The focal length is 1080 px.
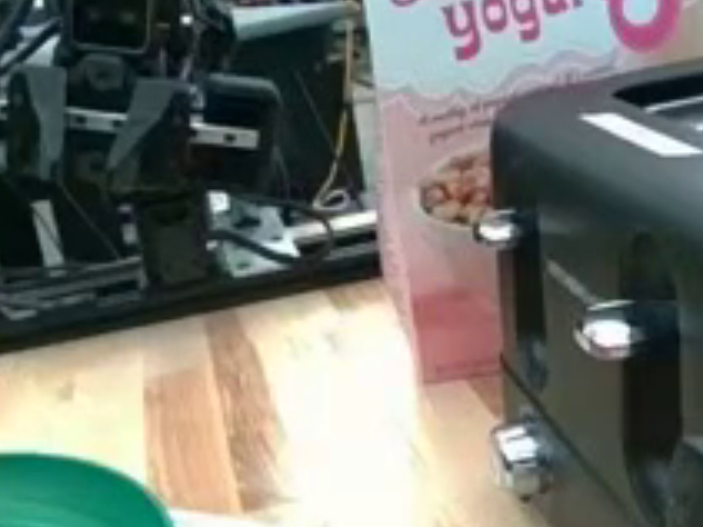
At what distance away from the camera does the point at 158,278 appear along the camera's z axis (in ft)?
2.52

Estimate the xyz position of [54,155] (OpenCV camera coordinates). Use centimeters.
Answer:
(-15.2, -5.5, 53.8)

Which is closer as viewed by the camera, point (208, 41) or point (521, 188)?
point (521, 188)

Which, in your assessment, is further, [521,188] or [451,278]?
[451,278]

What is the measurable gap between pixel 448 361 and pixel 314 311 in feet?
0.49

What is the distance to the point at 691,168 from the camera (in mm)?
305

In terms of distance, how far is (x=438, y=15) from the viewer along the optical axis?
56.7 centimetres

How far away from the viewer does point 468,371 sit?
613 millimetres

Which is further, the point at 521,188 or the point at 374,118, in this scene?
the point at 374,118

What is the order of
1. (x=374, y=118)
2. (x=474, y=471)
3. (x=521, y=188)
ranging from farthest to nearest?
(x=374, y=118) → (x=474, y=471) → (x=521, y=188)

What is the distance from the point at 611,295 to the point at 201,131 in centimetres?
31.1

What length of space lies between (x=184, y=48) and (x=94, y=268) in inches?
11.17

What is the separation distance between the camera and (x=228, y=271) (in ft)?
2.59

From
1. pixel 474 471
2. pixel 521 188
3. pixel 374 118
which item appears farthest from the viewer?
pixel 374 118

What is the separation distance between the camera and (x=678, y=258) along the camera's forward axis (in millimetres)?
288

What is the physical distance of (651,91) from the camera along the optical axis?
41.8cm

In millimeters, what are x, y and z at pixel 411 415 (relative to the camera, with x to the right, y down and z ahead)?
(29, 80, 570)

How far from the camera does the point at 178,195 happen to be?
29.48 inches

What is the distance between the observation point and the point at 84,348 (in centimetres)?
73.6

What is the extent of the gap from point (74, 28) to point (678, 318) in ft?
1.27

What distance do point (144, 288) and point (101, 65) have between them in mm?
241

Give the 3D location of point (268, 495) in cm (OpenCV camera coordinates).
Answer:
(-4.1, 11.0, 50.7)

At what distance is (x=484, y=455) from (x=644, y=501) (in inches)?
7.85
